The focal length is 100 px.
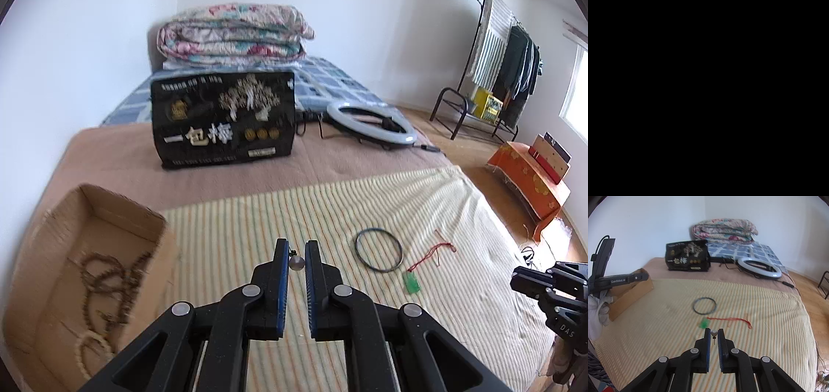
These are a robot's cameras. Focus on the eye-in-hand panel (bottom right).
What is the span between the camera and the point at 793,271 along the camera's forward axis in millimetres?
1267

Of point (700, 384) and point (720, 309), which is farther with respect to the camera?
point (720, 309)

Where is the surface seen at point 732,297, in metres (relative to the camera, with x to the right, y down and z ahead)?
(0.076, 0.010, 0.321)

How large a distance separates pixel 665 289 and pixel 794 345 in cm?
48.0

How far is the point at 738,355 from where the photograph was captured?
0.198ft

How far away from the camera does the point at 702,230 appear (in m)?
1.056

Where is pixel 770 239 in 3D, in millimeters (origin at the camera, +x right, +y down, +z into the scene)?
(919, -858, 1168)

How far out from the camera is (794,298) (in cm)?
30.5

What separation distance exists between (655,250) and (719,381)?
92.1cm

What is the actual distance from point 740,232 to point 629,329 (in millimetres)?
1199

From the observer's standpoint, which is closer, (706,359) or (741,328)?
(706,359)

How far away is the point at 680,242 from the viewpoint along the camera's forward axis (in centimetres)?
44.8

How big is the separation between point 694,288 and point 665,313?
138 millimetres

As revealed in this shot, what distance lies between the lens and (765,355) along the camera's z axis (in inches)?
6.71

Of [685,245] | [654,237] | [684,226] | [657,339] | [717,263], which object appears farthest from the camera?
[684,226]

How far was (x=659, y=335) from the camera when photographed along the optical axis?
8.93 inches

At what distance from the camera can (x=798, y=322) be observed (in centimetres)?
22.1

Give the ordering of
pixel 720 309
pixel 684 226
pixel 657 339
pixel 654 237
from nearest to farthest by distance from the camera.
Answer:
pixel 657 339 < pixel 720 309 < pixel 654 237 < pixel 684 226

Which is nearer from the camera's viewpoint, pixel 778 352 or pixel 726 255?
pixel 778 352

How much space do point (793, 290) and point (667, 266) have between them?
0.657 metres

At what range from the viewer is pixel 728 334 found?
22.3 centimetres

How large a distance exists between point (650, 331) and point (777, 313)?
0.380 m

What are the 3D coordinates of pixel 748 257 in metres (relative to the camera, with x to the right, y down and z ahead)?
(0.241, -0.229, 0.571)
